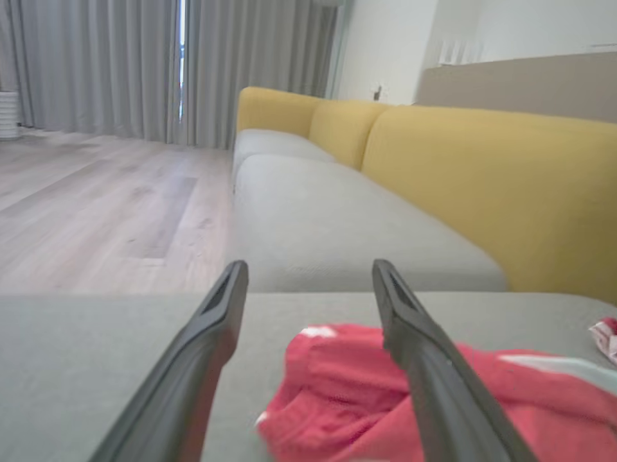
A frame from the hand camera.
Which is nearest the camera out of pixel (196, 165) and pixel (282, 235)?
pixel (282, 235)
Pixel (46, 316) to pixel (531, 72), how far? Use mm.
1452mm
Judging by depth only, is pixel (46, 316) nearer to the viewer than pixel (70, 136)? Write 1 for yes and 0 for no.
1
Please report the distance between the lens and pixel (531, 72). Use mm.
1091mm
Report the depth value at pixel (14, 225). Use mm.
1181mm
